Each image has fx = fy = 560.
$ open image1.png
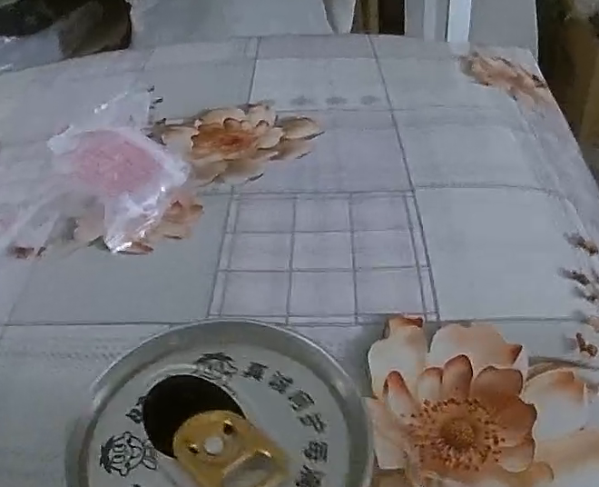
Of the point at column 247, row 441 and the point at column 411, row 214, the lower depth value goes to the point at column 247, row 441.
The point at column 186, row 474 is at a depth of 9.0 cm.
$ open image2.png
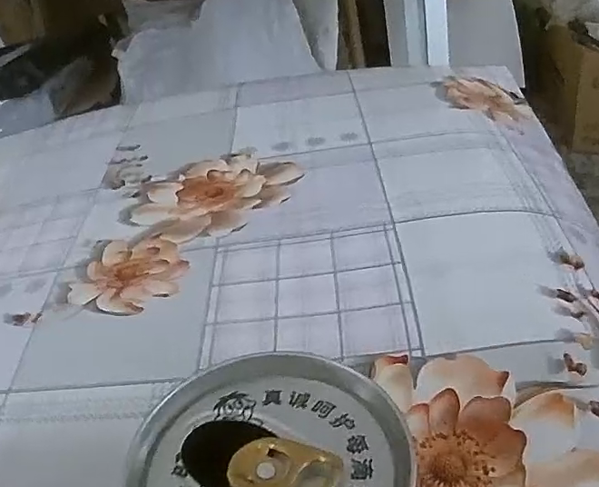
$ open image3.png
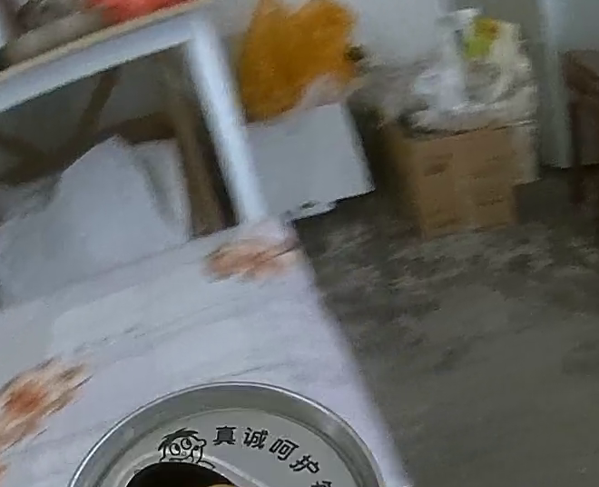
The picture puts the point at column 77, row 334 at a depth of 47.5 cm.
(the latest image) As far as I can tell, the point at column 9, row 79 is 69.0 cm from the camera.
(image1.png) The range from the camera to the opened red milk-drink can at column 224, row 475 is 8.9 cm.
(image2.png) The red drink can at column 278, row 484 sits 10.2 cm from the camera.
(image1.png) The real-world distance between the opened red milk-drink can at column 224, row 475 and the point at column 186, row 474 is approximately 0.7 cm.
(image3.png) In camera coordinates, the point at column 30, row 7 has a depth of 82.6 cm.
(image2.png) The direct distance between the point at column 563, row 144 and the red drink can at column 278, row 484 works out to 143.2 cm.
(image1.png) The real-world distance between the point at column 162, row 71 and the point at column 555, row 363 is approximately 38.5 cm.
